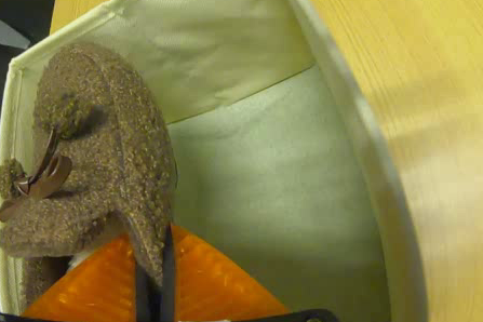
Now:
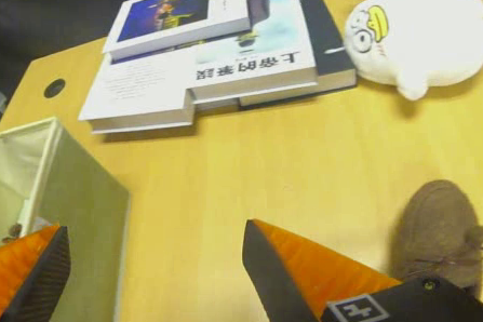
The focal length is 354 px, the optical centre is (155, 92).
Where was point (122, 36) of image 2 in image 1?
out of view
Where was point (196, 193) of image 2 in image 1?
[426, 37]
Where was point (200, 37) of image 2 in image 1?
out of view
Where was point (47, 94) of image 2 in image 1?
out of view
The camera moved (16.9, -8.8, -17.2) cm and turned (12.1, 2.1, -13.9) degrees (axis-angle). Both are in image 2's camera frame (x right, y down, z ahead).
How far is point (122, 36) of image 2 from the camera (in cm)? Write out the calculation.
Match in image 1: out of view, so can't triangulate
Depth by eye ≈ 56.8 cm
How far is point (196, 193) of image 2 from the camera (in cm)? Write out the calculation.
Match in image 1: (426, 37)
Lens distortion: too large to triangulate
Depth by eye ≈ 41.0 cm
